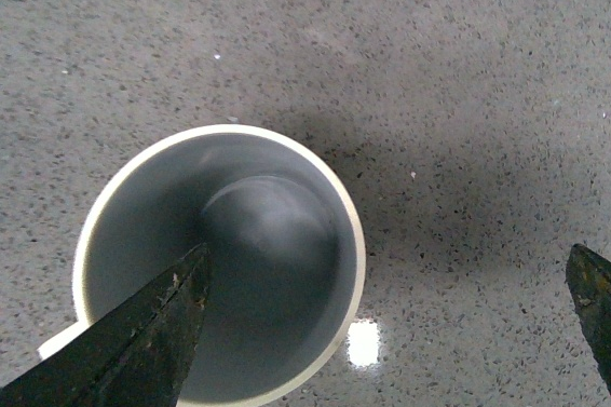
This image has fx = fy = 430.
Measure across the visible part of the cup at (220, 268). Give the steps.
Physical size ≈ 7.9 cm
Opposite edges: (88, 217), (351, 320)
Apparent size = √((351 − 88)² + (320 − 217)²) = 282 px
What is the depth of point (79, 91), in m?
0.22
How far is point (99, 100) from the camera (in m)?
0.22
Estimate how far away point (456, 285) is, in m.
0.22
